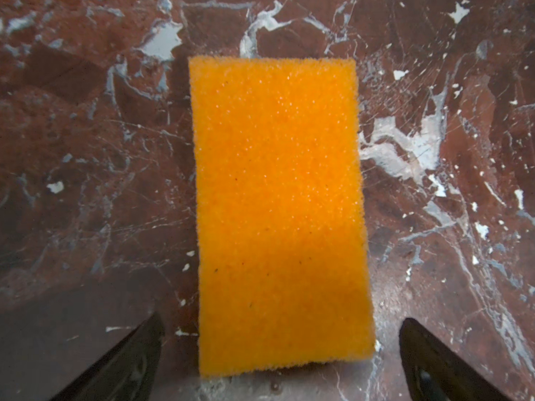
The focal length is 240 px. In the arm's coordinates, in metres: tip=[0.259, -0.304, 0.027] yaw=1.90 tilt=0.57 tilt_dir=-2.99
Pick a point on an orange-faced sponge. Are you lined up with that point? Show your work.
Orange-faced sponge: pixel (286, 302)
Where the gripper would land: (277, 335)
Offset right in the image ≈ 0.004 m
Offset up in the image ≈ 0.012 m
Image right, in the arm's axes = (cos(yaw), sin(yaw)) = (cos(1.90), sin(1.90)) = (-0.323, 0.946)
Image up, in the arm's axes = (-sin(yaw), cos(yaw)) = (-0.946, -0.323)
Move = offset right × image right + offset up × image up = 0.004 × (-0.323, 0.946) + 0.012 × (-0.946, -0.323) = (-0.013, 0.000) m
Target = tip + move = (0.259, -0.304) + (-0.013, 0.000) = (0.246, -0.304) m
Length of the move = √((-0.013)² + 0.000²) = 0.013 m
Lined up (within 0.02 m)? 0.013 < 0.02, so yes
